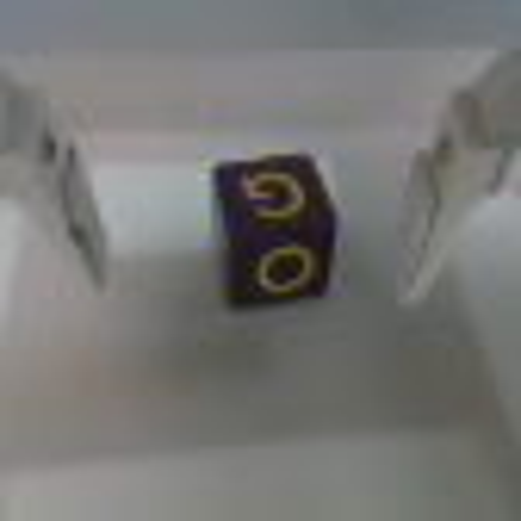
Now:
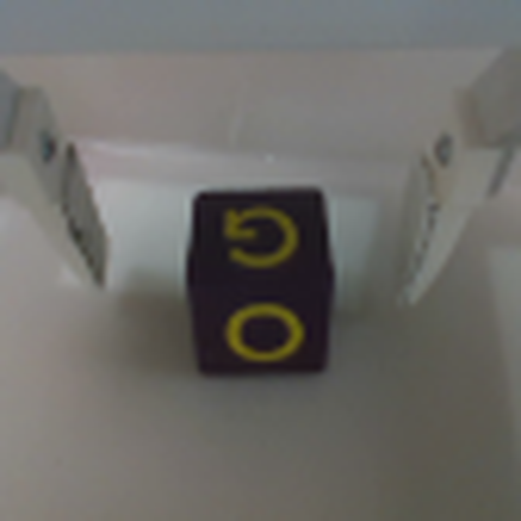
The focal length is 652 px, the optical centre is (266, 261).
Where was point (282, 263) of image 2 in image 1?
[296, 213]
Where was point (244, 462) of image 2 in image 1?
[282, 367]
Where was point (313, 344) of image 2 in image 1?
[320, 273]
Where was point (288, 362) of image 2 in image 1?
[300, 290]
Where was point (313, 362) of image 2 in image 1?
[318, 288]
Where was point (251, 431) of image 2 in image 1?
[280, 345]
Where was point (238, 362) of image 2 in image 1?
[263, 295]
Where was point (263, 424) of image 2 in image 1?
[289, 339]
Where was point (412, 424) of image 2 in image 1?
[397, 324]
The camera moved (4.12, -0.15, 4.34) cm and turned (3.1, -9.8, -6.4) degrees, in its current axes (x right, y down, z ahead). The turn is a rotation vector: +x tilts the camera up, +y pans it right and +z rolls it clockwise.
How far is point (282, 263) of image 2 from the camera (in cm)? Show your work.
Same point in image 1: (296, 213)
Lens distortion: small
Corrected for the turn = (296, 213) rotated by (-3.1, 9.8, 6.4) degrees = (413, 258)
Shift in x = 413 − 282 = 131 px
Pixels from centre = 413 − 266 = 147 px
Depth = (focal length × move right − pixels from centre × move ahead) / shift = (652 × 4.12 − 147 × 4.34) / 131 = (2686.24 − 637.98) / 131 = 2048.26 / 131 = 15.6 cm
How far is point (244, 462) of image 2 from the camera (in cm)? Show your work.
Same point in image 1: (282, 367)
Lens distortion: small
Corrected for the turn = (282, 367) rotated by (-3.1, 9.8, 6.4) degrees = (381, 413)
Shift in x = 381 − 244 = 137 px
Pixels from centre = 381 − 266 = 115 px
Depth = (focal length × move right − pixels from centre × move ahead) / shift = (652 × 4.12 − 115 × 4.34) / 137 = (2686.24 − 499.1) / 137 = 2187.14 / 137 = 16.0 cm
